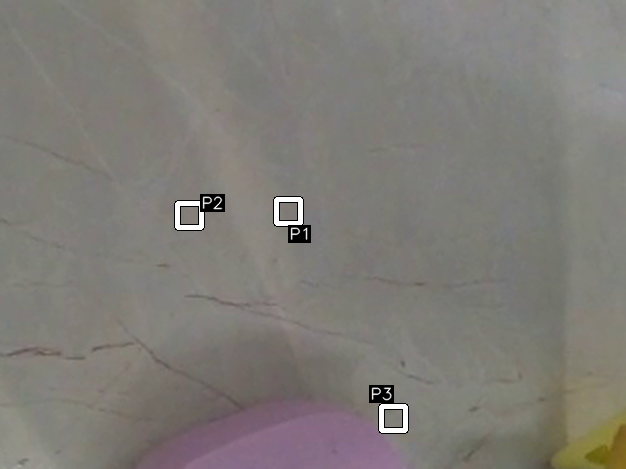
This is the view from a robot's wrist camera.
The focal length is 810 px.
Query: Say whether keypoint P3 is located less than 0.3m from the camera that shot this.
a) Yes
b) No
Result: a
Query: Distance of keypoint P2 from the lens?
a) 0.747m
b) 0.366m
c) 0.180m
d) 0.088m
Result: c
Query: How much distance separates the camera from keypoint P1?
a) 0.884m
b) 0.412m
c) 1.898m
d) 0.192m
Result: d
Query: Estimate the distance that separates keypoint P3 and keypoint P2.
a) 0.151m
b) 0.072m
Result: b
